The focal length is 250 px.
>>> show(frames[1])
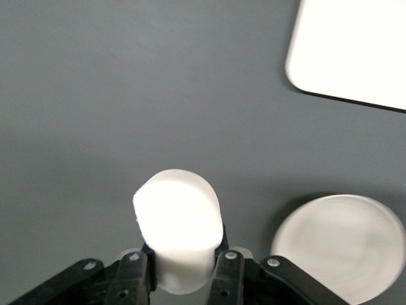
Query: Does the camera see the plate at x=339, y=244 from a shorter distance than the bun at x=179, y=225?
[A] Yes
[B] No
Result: B
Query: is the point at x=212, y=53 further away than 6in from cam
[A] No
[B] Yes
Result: B
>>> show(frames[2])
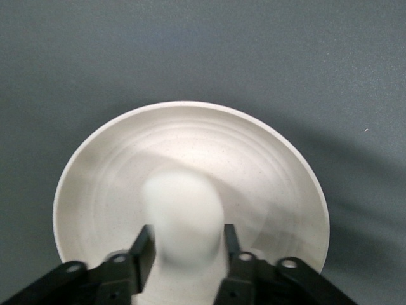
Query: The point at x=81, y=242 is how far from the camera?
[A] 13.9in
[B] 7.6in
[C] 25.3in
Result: B
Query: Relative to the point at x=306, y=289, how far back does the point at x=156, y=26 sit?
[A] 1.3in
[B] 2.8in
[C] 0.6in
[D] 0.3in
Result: B
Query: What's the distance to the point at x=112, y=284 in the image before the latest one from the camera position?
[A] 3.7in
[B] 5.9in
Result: A
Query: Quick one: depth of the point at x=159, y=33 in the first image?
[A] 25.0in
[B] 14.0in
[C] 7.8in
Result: B
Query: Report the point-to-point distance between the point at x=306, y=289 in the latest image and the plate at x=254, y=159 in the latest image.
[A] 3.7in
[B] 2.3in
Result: A
